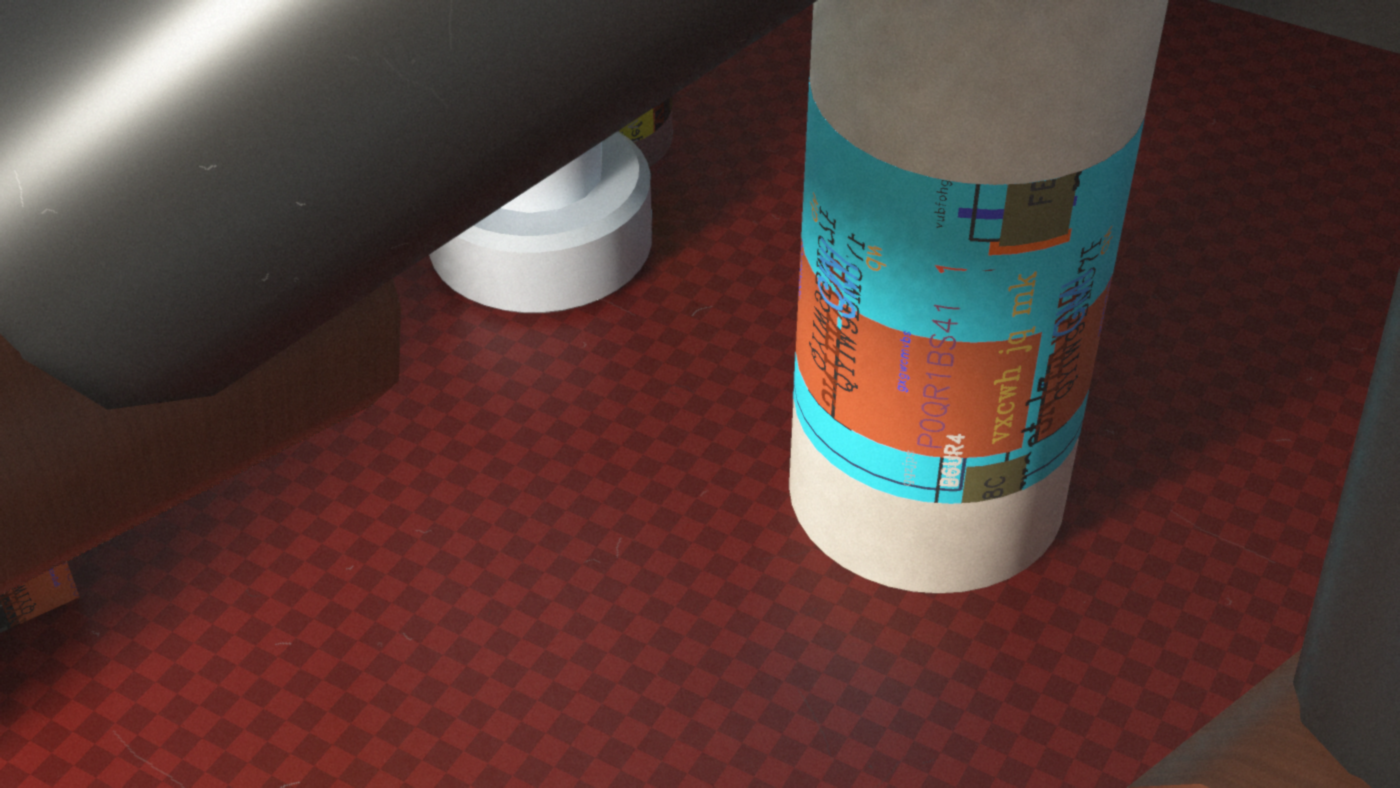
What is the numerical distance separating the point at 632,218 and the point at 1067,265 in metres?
0.20

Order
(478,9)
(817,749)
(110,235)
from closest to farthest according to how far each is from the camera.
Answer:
1. (478,9)
2. (110,235)
3. (817,749)

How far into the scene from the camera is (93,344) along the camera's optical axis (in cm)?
24.8

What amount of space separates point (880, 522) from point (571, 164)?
17.4 cm

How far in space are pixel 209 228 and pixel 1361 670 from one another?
181mm

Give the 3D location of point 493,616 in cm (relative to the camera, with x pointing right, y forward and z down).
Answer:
(-6.2, 55.0, 6.7)

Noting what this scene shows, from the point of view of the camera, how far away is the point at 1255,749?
30.0cm

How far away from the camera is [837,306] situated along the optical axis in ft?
1.64

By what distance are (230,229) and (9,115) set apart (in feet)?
0.11

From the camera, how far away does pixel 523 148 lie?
22.4cm

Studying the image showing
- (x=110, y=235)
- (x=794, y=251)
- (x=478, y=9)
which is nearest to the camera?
(x=478, y=9)

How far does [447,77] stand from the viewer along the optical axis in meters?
0.21

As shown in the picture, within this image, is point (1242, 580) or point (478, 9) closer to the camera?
point (478, 9)

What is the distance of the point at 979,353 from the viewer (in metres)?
0.49

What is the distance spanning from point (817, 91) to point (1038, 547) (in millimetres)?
171

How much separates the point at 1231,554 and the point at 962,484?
0.10 metres

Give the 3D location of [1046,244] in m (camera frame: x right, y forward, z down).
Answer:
(0.088, 0.465, -0.038)

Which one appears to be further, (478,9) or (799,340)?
(799,340)

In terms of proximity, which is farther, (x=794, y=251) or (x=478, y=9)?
(x=794, y=251)

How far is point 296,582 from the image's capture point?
559 millimetres

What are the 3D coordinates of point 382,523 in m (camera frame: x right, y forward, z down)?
(-0.100, 0.577, 0.041)

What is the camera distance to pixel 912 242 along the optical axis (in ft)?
1.53

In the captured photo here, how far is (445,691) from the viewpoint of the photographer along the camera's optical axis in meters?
0.53
